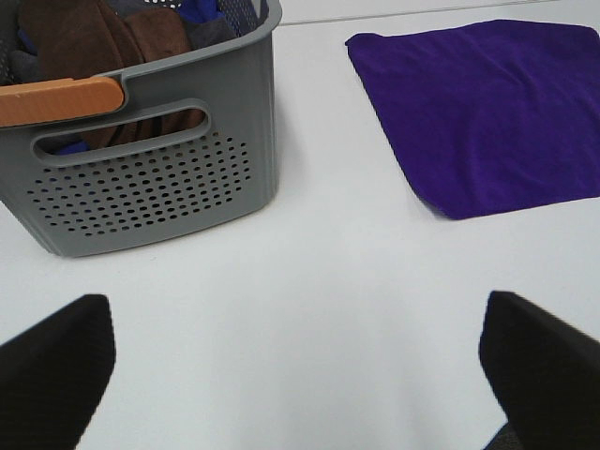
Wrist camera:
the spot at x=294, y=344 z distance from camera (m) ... 0.37
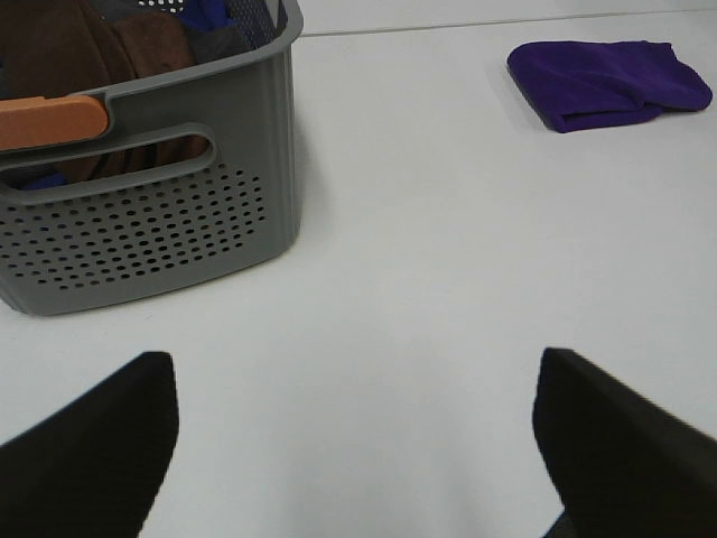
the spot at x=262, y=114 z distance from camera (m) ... 0.34
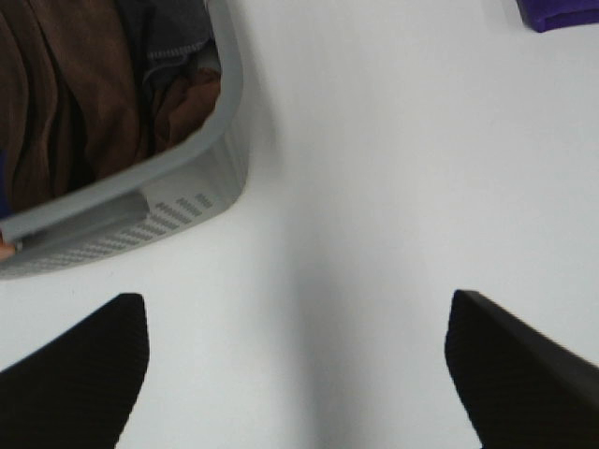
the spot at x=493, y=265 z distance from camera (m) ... 0.39
